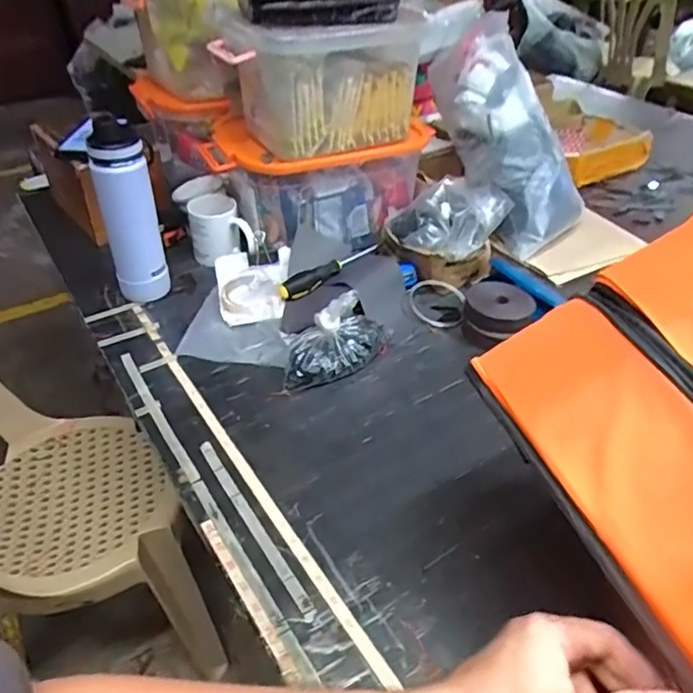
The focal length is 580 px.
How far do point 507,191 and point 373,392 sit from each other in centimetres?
44.1

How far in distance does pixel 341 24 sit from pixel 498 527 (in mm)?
646

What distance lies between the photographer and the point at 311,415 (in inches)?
27.96

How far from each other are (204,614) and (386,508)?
24.48 inches

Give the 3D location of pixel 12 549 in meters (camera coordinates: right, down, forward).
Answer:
(-0.542, 0.329, 0.939)

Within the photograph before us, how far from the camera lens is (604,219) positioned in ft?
3.50

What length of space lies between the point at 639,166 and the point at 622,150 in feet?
0.21

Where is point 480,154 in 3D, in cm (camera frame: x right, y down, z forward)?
(22.8, -32.6, 98.5)

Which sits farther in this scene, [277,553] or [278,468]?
[278,468]

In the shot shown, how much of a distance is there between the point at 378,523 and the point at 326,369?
218mm

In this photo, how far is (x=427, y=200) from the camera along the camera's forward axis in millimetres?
899

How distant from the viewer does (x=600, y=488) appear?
1.189 ft

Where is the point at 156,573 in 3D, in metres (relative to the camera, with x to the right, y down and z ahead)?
(-0.330, 0.393, 1.004)

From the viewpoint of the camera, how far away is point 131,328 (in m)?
0.86

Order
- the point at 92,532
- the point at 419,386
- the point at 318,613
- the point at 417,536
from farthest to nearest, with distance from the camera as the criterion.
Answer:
the point at 92,532 > the point at 419,386 > the point at 417,536 > the point at 318,613

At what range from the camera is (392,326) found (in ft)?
2.83

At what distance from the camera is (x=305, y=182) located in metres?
0.89

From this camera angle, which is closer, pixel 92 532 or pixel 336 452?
pixel 336 452

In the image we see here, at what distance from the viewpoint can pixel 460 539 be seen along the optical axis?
589mm

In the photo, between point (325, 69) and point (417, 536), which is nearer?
point (417, 536)

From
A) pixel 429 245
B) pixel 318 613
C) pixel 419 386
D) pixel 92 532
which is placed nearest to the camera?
pixel 318 613

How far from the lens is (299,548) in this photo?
57.4 centimetres

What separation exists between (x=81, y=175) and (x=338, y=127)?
0.41m
